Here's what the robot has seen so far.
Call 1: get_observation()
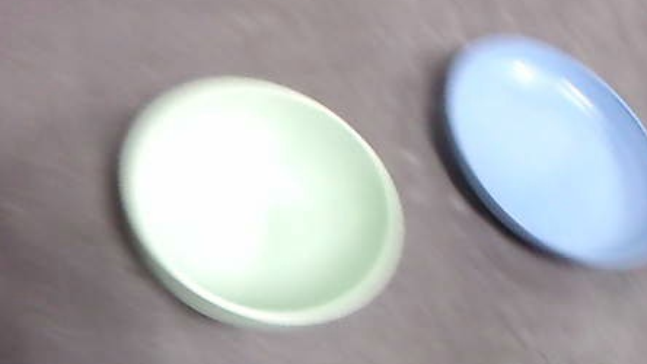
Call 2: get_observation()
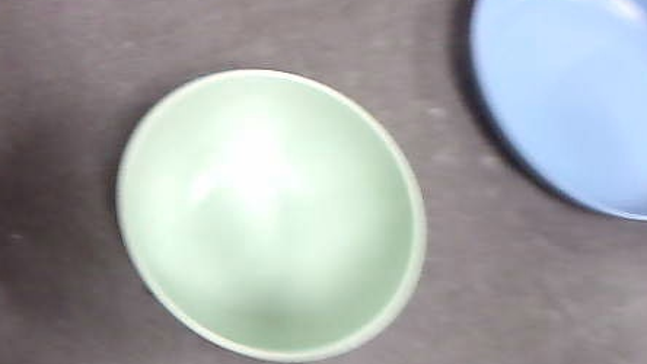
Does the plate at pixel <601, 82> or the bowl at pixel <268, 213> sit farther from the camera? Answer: The plate
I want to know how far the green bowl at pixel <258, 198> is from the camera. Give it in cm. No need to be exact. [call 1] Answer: 38 centimeters
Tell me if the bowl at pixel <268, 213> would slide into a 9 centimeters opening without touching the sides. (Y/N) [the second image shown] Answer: N
